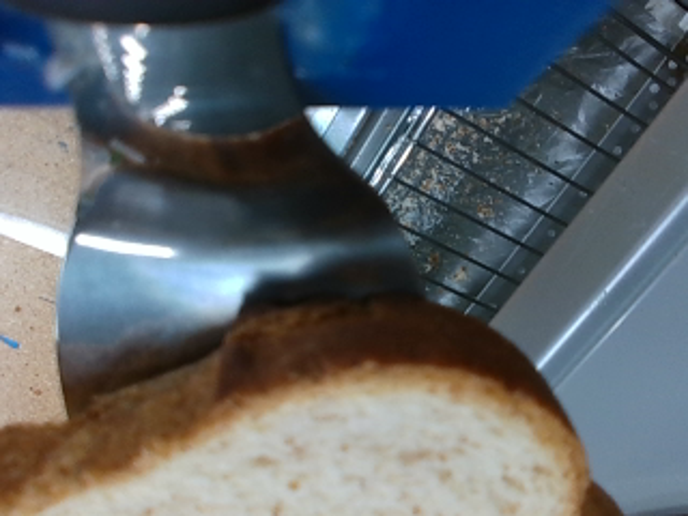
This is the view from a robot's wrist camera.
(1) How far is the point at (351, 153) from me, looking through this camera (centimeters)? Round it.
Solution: 33 centimeters
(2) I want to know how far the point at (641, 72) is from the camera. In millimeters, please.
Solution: 335 millimeters
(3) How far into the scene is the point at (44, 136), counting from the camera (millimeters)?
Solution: 389 millimeters
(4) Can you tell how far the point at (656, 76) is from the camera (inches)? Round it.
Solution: 13 inches
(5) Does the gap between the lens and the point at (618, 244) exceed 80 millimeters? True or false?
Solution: true
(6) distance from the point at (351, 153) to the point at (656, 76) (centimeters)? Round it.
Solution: 16 centimeters
